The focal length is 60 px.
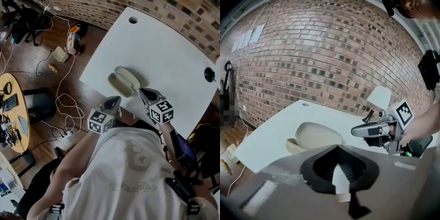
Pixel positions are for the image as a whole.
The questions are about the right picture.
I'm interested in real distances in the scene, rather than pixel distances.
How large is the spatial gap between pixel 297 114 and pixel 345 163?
1.219 ft

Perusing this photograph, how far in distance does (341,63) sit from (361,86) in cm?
27.6

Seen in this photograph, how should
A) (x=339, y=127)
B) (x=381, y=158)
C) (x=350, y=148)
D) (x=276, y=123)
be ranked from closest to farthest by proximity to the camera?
(x=381, y=158) < (x=350, y=148) < (x=276, y=123) < (x=339, y=127)

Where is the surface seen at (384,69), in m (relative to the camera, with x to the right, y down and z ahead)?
(0.557, -0.432, 0.480)

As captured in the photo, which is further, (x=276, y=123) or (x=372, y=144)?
(x=276, y=123)

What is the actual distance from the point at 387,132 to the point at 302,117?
0.391 metres

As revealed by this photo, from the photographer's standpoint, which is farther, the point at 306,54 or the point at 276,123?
the point at 306,54

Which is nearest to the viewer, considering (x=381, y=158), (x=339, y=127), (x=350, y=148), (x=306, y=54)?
(x=381, y=158)

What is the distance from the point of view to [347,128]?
0.398 meters

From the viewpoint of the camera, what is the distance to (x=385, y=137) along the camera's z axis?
154 millimetres

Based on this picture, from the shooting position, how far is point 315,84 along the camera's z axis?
0.561m

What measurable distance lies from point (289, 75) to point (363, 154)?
0.732 m

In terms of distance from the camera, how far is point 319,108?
563 millimetres

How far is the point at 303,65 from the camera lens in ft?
1.622

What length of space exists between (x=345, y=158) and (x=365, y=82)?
2.163 ft

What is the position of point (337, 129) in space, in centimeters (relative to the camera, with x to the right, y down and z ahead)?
(4.5, 11.1, 36.4)

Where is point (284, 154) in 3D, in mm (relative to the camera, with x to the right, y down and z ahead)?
(-142, 135, 153)

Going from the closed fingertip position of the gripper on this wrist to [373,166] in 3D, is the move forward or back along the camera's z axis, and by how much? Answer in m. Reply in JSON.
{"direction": "back", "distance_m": 0.068}

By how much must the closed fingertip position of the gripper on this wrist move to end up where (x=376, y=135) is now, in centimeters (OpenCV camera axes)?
(11.0, 1.5, 3.8)

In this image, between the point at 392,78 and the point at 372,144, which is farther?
the point at 392,78

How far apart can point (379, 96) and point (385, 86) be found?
0.276 meters

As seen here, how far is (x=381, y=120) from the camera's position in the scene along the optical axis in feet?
0.569

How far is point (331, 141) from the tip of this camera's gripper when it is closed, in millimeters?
128

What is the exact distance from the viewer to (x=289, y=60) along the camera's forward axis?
470 millimetres

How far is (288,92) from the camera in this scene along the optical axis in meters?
0.583

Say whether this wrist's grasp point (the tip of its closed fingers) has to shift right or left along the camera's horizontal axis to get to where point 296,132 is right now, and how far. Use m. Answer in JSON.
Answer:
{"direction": "left", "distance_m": 0.136}

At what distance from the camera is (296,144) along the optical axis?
0.184 metres
